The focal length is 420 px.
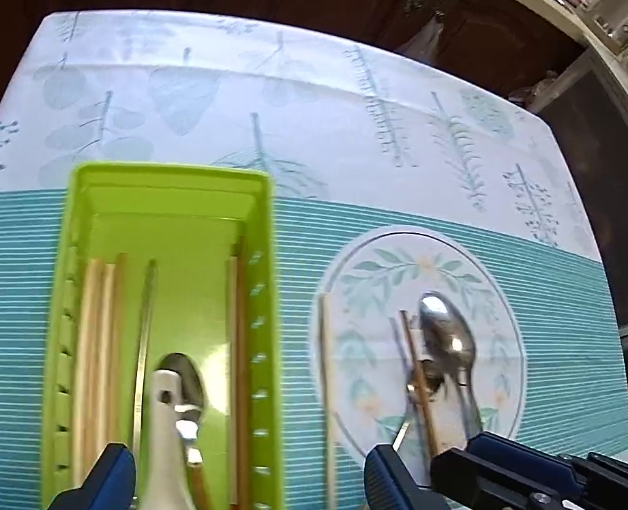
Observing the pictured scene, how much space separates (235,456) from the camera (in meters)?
0.21

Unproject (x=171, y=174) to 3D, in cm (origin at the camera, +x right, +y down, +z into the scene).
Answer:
(-8.1, -4.9, 23.4)

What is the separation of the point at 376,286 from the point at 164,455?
0.607ft

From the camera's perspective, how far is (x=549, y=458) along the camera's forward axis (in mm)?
143

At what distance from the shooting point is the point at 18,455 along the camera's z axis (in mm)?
170

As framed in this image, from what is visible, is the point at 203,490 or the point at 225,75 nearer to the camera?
the point at 203,490

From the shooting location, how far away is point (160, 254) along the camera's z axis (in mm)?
249

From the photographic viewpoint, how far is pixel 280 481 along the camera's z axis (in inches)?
6.93

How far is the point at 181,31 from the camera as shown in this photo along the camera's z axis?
0.36m

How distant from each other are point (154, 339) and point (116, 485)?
5.66 inches

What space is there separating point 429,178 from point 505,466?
0.897ft

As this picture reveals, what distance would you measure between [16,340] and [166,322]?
0.307 feet

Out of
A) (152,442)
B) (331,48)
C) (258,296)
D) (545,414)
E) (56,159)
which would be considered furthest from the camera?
(331,48)

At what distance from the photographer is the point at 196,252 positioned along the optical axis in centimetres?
25.8

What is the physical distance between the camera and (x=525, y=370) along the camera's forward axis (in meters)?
0.33

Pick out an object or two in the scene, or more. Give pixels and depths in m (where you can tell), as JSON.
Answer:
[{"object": "metal spoon", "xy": [186, 388]}, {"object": "green utensil tray", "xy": [261, 320], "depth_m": 0.225}]

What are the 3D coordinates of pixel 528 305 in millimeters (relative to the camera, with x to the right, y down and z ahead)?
(204, 37, 360)

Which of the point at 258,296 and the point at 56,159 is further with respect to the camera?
the point at 56,159
